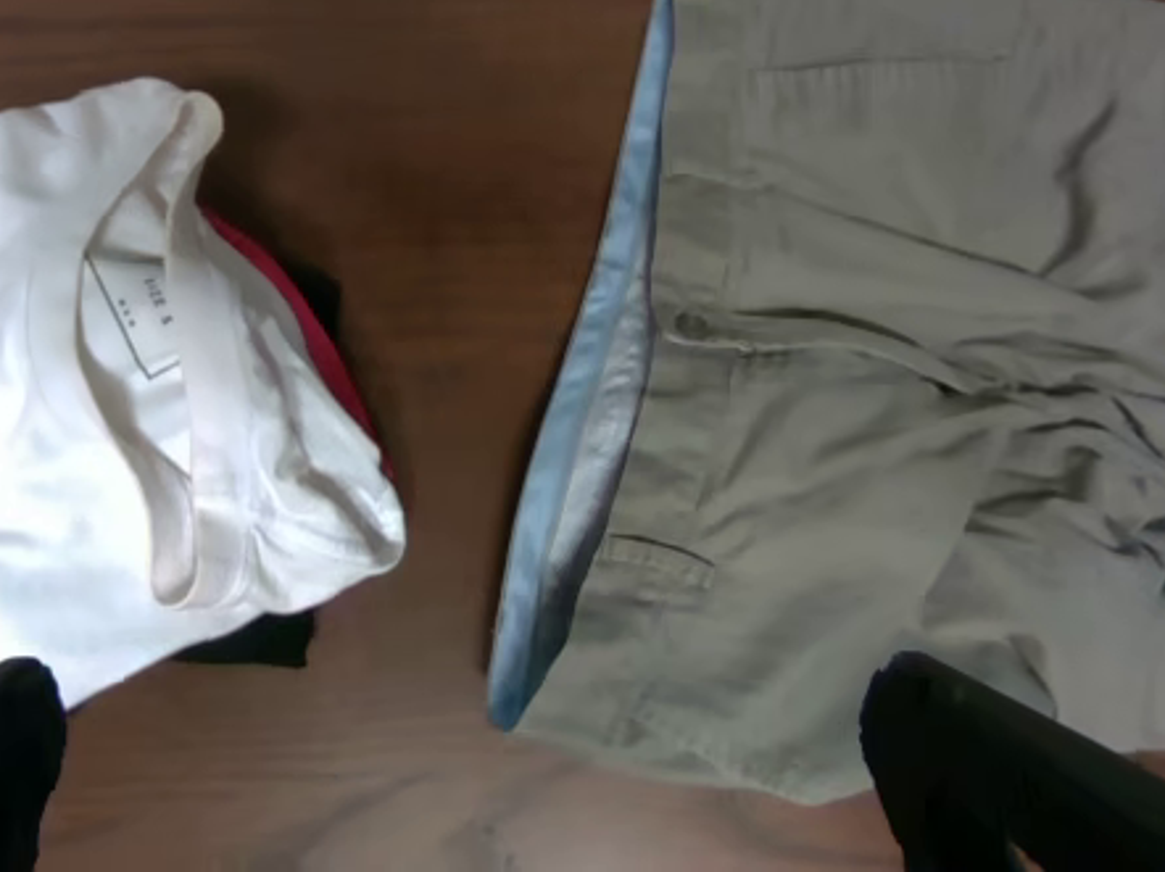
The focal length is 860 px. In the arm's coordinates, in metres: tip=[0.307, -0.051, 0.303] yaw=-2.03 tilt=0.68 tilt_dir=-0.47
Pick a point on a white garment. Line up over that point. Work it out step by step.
White garment: at (54, 504)
Spot straight below the gripper: (452, 618)
Gap right in the picture ≈ -0.133 m
Gap up in the picture ≈ 0.038 m
Picture right, in the arm's axes = (cos(yaw), sin(yaw)) = (cos(-2.03), sin(-2.03)) = (-0.443, -0.896)
Picture up, in the arm's axes = (-sin(yaw), cos(yaw)) = (0.896, -0.443)
Move = gap right · picture right + gap up · picture up = -0.133 · (-0.443, -0.896) + 0.038 · (0.896, -0.443) = (0.093, 0.102) m
New position = tip + move = (0.307, -0.051) + (0.093, 0.102) = (0.400, 0.051) m
Distance to move = √(0.093² + 0.102²) = 0.138 m
Lined up before moving (within 0.02 m)? 0.138 ≥ 0.02, so no
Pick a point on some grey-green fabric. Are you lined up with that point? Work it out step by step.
Grey-green fabric: at (968, 454)
Spot straight below the gripper: (452, 618)
Gap right in the picture ≈ 0.253 m
Gap up in the picture ≈ 0.080 m
Picture right, in the arm's axes = (cos(yaw), sin(yaw)) = (cos(-2.03), sin(-2.03)) = (-0.443, -0.896)
Picture up, in the arm's axes = (-sin(yaw), cos(yaw)) = (0.896, -0.443)
Move = gap right · picture right + gap up · picture up = 0.253 · (-0.443, -0.896) + 0.080 · (0.896, -0.443) = (-0.040, -0.262) m
New position = tip + move = (0.307, -0.051) + (-0.040, -0.262) = (0.267, -0.313) m
Distance to move = √((-0.040)² + (-0.262)²) = 0.265 m
Lined up (within 0.02 m)? 0.265 ≥ 0.02, so no
